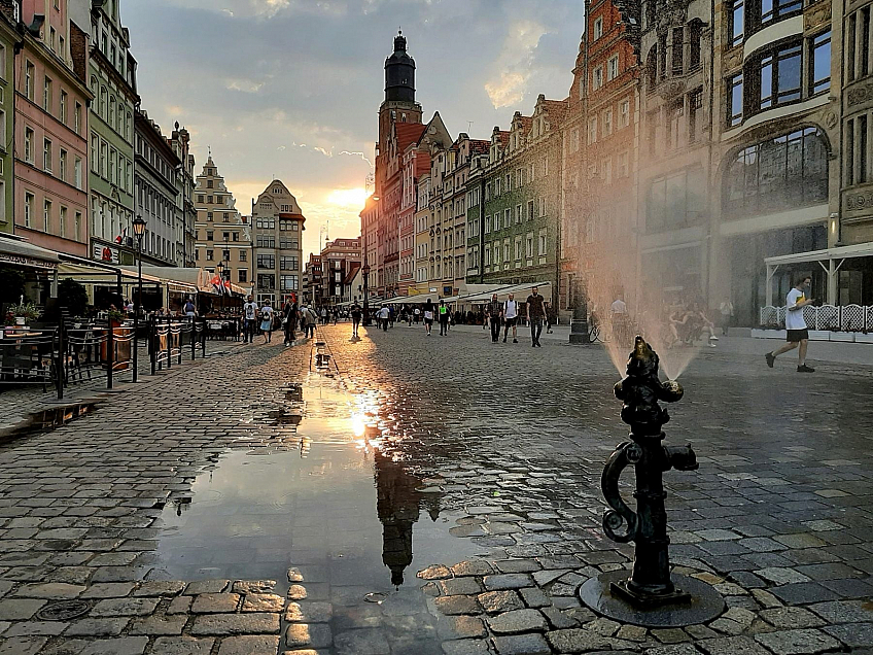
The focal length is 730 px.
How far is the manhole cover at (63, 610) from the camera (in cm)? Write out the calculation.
Opposite edges: (36, 614), (91, 608)
Real span ≈ 23.3 cm
Span in the image = √((91 - 36)² + (614 - 608)²) = 55 px
Distance = focal length × real span / span in the image = 730 × 23.3 / 55 = 309.3 cm
